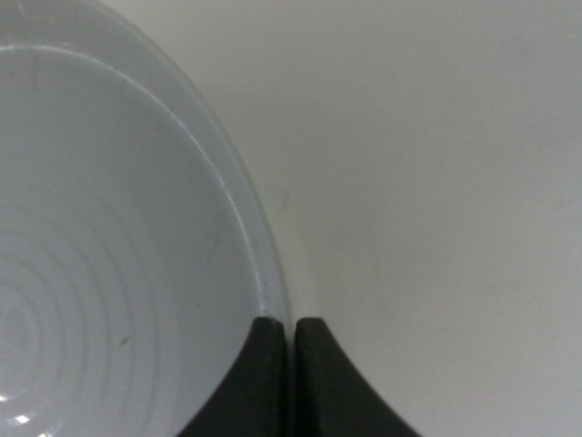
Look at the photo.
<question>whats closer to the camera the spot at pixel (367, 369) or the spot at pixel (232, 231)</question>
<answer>The spot at pixel (232, 231) is nearer.</answer>
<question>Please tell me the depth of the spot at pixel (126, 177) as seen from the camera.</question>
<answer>It's about 138 mm away.</answer>
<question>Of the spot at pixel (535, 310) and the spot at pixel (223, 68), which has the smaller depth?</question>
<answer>The spot at pixel (535, 310) is closer to the camera.</answer>
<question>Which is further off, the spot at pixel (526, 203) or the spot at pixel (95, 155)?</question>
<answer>I'd go with the spot at pixel (526, 203).</answer>
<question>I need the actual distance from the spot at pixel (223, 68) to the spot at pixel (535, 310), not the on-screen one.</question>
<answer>I get 154 mm.</answer>
